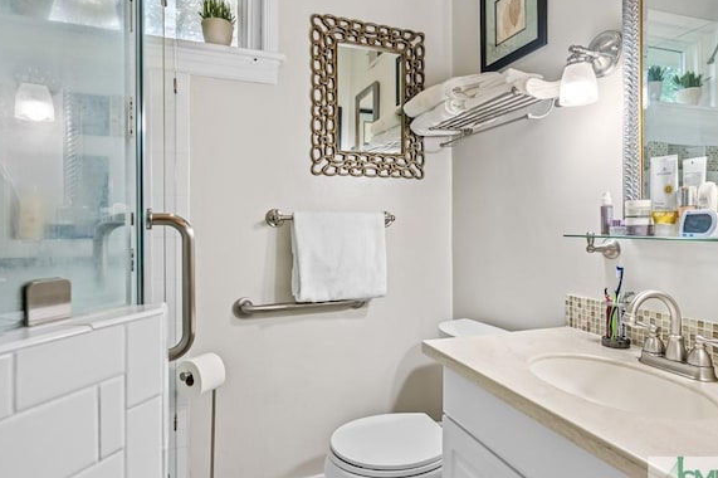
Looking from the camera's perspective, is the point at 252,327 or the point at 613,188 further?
the point at 252,327

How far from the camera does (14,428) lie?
0.43 m

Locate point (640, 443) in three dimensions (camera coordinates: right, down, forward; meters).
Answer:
(0.40, 0.29, 0.59)

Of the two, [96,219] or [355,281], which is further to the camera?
[355,281]

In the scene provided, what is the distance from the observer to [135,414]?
0.57 meters

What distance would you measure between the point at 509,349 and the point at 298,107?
121 centimetres

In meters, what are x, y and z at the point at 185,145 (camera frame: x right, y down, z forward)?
(-0.62, -0.33, 1.57)

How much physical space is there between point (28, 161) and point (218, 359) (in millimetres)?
1101

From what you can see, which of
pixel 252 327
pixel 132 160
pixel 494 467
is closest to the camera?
pixel 132 160

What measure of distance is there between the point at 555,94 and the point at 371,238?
84 centimetres

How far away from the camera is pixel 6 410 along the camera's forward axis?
43 cm

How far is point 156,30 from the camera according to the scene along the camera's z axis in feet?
3.56

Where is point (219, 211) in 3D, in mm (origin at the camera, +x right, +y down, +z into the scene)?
(-516, -100, 1626)

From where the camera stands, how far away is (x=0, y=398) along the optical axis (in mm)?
423

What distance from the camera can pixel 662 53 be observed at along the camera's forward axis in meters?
1.03

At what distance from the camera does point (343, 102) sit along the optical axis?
1.81 metres

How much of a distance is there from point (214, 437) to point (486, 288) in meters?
1.17

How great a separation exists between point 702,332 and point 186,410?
1.57 meters

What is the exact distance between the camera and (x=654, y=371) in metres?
0.90

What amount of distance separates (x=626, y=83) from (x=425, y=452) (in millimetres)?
1233

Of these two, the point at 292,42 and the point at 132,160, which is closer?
the point at 132,160

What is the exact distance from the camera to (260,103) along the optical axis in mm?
1683

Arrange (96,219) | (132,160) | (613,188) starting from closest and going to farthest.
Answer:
(96,219) < (132,160) < (613,188)
